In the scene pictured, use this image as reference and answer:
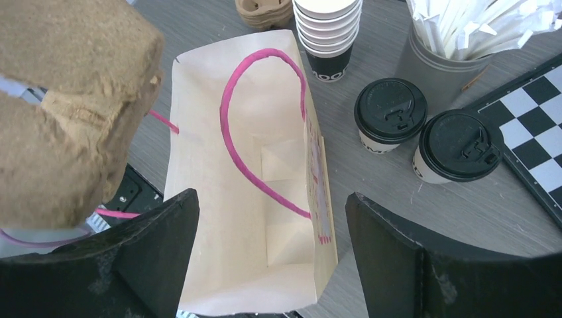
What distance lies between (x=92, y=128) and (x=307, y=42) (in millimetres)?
375

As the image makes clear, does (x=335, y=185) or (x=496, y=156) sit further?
(x=335, y=185)

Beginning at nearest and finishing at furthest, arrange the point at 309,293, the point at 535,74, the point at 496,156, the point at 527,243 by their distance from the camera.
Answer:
the point at 309,293 → the point at 496,156 → the point at 527,243 → the point at 535,74

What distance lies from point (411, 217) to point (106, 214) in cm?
53.4

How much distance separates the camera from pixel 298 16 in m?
0.368

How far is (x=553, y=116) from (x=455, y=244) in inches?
19.12

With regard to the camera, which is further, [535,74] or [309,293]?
[535,74]

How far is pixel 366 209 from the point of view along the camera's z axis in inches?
4.59

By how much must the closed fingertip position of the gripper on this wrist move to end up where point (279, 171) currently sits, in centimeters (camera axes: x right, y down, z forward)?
(0.6, -0.3, 34.5)

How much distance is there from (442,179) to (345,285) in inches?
8.14

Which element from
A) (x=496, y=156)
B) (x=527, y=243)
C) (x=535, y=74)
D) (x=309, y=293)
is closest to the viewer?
(x=309, y=293)

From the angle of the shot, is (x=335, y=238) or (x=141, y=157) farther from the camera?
(x=141, y=157)

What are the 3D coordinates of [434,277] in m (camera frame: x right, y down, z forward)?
(0.037, 0.027, 0.067)

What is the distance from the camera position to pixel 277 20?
0.511m

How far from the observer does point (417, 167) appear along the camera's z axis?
423 mm

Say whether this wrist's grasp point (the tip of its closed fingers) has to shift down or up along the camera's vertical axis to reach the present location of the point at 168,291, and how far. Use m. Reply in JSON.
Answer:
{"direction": "down", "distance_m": 0.031}

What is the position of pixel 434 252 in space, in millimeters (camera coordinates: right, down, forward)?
(39, 22, 70)

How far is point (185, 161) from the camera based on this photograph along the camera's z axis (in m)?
0.254

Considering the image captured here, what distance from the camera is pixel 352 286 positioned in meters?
0.428

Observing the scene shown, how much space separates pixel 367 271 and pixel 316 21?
0.319 m

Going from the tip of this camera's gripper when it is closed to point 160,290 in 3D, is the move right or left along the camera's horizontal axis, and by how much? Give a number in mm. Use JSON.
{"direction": "left", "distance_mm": 39}

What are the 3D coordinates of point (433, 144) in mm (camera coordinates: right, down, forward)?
(186, -21, 340)

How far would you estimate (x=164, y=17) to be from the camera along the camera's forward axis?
0.632 meters

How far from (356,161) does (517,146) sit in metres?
0.226

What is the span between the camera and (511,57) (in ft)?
1.510

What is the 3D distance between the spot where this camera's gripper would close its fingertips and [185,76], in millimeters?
174

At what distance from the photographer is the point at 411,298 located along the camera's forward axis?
78 mm
